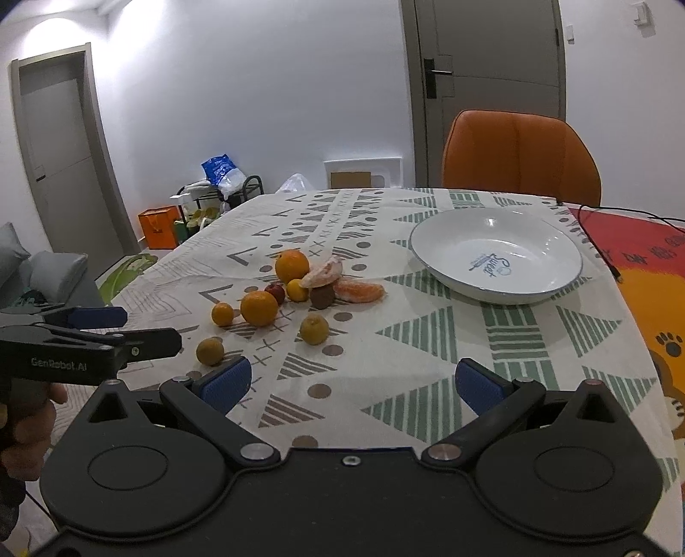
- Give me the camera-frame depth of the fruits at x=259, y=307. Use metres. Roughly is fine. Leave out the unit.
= 0.31
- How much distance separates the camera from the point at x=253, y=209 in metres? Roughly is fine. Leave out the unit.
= 0.64
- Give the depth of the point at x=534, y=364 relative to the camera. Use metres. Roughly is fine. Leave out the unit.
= 0.23
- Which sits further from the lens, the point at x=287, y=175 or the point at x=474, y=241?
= point at x=287, y=175
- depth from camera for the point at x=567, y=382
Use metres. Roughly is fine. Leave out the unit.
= 0.21
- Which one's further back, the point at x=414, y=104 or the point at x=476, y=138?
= point at x=414, y=104
